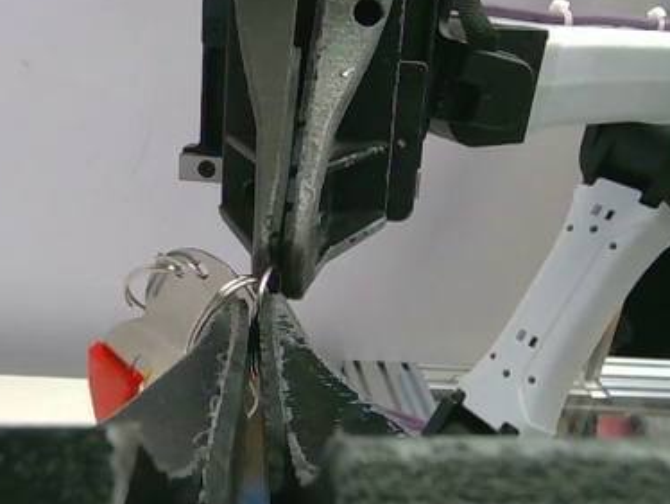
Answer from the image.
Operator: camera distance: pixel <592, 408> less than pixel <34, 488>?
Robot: No.
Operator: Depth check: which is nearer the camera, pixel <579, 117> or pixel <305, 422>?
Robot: Pretty sure it's pixel <305, 422>.
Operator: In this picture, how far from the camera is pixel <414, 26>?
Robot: Close to 9.0 inches.
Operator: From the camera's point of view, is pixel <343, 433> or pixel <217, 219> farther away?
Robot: Farther: pixel <217, 219>
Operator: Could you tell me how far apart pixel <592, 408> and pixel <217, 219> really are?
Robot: It's about 19.4 inches.
